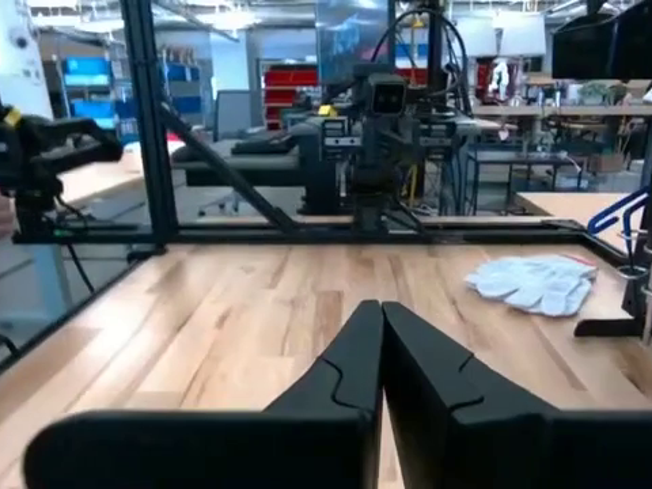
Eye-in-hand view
| farther object (the spot at (617, 279) | the spot at (442, 370)) | the spot at (617, 279) |
| closest to lens, the spot at (531, 302) or the spot at (71, 22) | the spot at (531, 302) |
| the spot at (159, 136) camera range | 0.765m |
| viewer distance to the spot at (283, 174) | 1.251m |
| the spot at (246, 40) depth from viewpoint | 3.946m |
